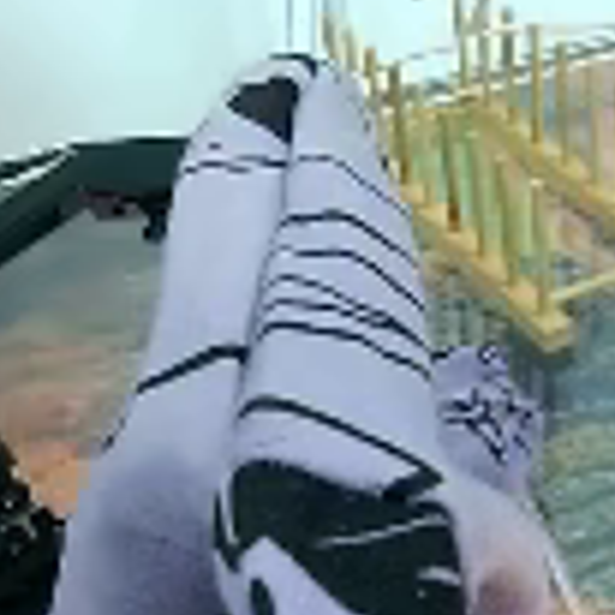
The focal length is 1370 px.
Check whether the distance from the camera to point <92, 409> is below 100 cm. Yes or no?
yes
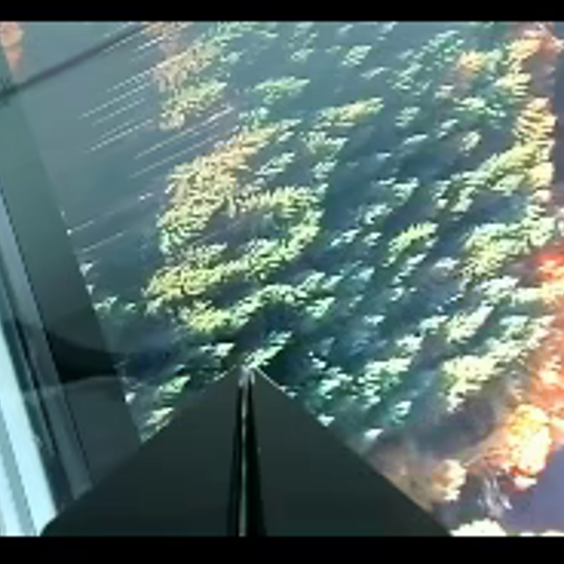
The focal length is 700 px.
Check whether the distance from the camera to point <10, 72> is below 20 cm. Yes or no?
no
